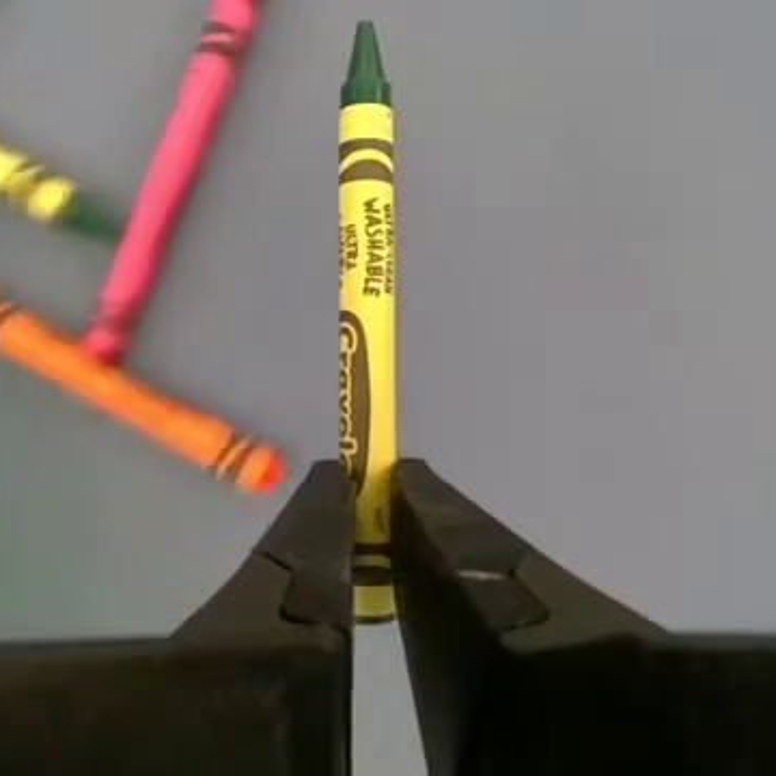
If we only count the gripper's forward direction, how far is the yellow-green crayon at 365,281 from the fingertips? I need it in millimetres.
5 mm
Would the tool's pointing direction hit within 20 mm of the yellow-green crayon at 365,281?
no
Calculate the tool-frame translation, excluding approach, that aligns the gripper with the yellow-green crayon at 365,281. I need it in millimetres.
left by 1 mm, up by 34 mm
